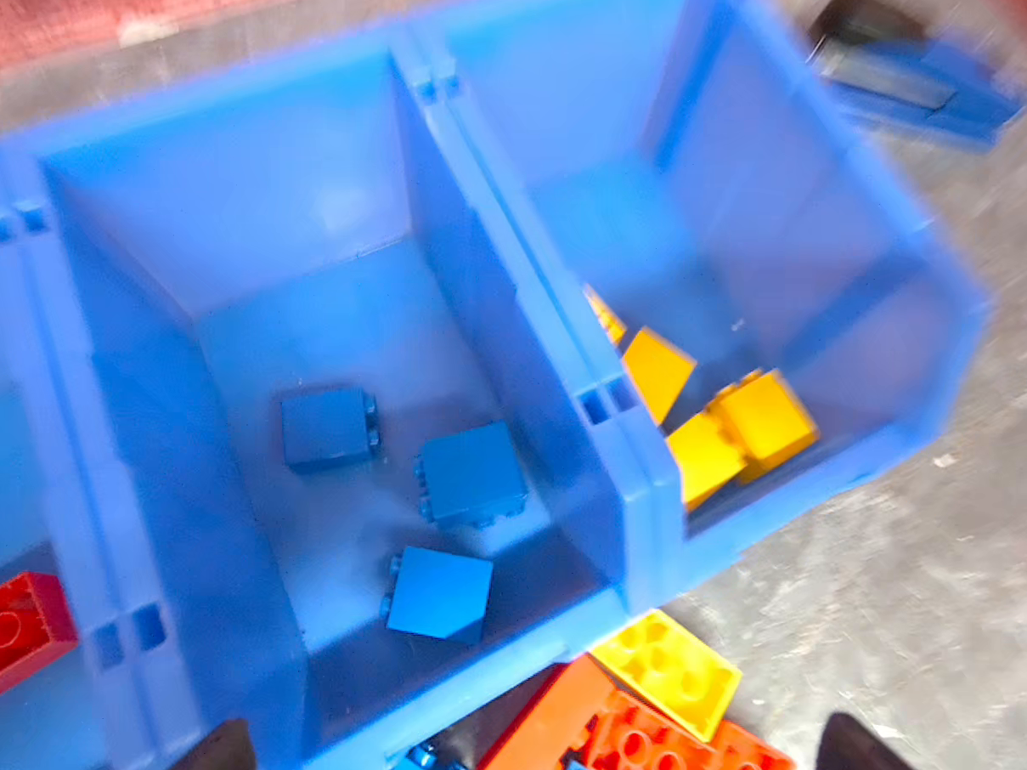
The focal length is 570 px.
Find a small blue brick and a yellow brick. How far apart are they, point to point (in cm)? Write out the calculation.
Small blue brick: pixel (328, 423), depth ≈ 27.4 cm
Yellow brick: pixel (656, 657), depth ≈ 25.4 cm
Difference across the image ≈ 18.1 cm
Depth difference = 27.4 - 25.4 = 2.0 cm
Total distance = sqrt(difference across the image^2 + depth difference^2) = sqrt(18.1^2 + 2.0^2) = 18.2 cm
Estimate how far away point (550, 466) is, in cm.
25.1
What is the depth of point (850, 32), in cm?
34.3
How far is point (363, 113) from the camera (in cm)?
24.8
